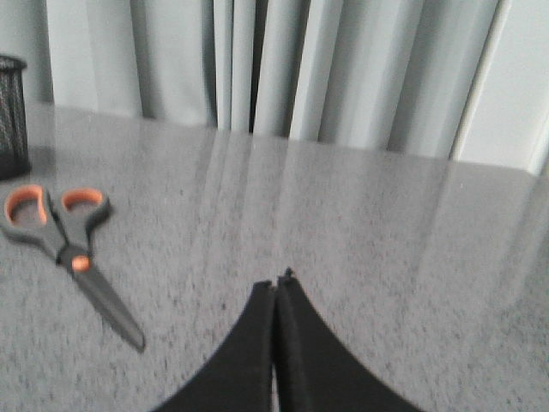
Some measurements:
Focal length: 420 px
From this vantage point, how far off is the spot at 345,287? Around 29.9 cm
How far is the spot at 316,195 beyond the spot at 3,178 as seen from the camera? Around 7.2 cm
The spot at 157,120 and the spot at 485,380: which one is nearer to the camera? The spot at 485,380
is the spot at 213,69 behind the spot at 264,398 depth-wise Yep
